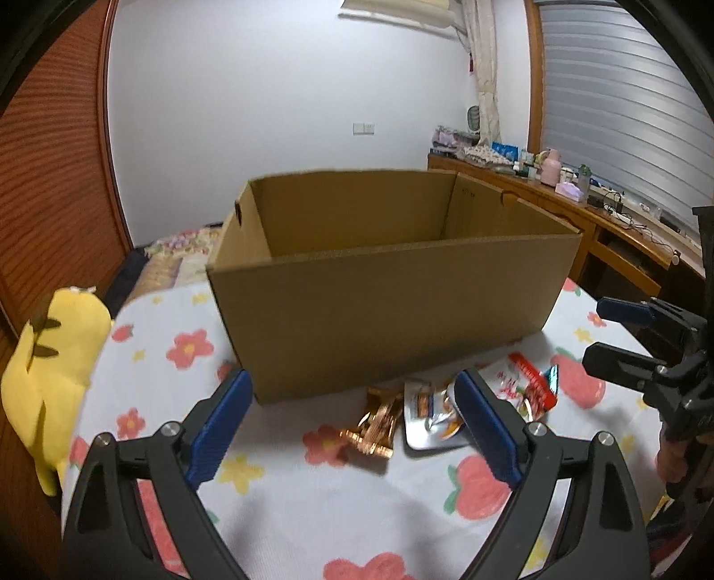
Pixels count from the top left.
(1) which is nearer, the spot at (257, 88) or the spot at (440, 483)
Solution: The spot at (257, 88) and the spot at (440, 483) differ in depth, and the closer of them is the spot at (440, 483).
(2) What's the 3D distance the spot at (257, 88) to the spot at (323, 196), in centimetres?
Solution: Measured point to point, the spot at (257, 88) and the spot at (323, 196) are 176.0 centimetres apart.
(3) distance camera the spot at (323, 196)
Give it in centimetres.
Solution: The spot at (323, 196) appears at a camera distance of 33.8 centimetres.
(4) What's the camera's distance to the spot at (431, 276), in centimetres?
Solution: The spot at (431, 276) has a depth from the camera of 16.0 centimetres.
